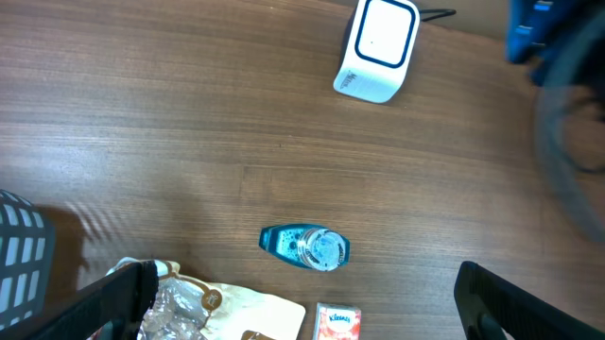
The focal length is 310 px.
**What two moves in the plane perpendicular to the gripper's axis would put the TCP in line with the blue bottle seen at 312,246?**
Right by 0.8 centimetres, down by 9.3 centimetres

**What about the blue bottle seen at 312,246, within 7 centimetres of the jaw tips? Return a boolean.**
False

